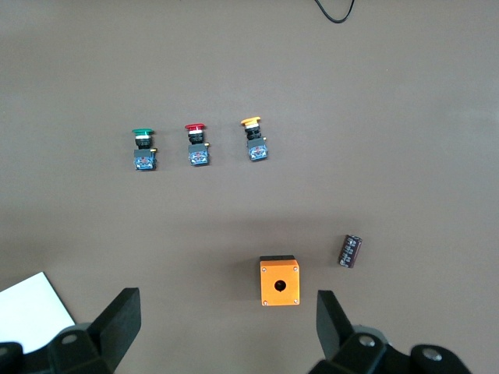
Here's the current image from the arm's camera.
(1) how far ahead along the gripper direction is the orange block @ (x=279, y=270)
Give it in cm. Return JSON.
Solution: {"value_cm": 38.5}
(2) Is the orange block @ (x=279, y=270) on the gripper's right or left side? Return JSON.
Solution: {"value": "right"}
